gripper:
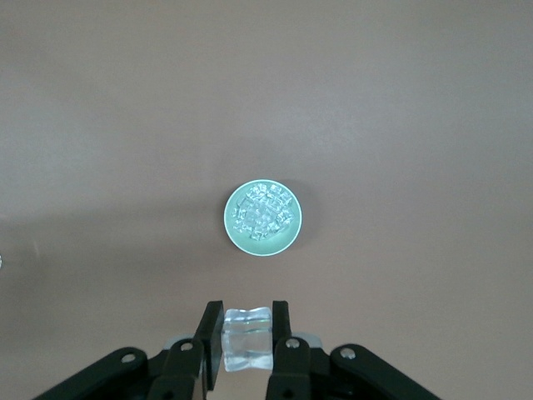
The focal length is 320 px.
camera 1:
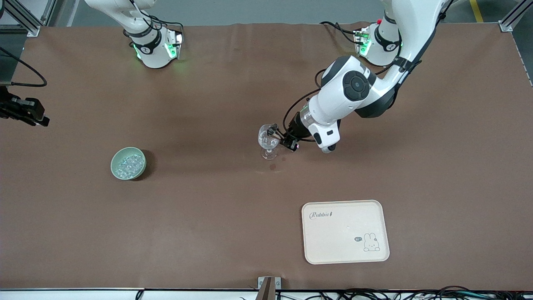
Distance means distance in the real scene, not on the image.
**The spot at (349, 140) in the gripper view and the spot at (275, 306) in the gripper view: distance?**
48.8cm

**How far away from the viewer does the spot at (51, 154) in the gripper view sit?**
59.6cm

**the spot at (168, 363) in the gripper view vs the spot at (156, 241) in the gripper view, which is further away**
The spot at (156, 241) in the gripper view

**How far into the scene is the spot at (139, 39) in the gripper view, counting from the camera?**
56.7cm

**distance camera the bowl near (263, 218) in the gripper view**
58.2cm

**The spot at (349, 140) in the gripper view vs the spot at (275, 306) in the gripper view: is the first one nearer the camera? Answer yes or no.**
No

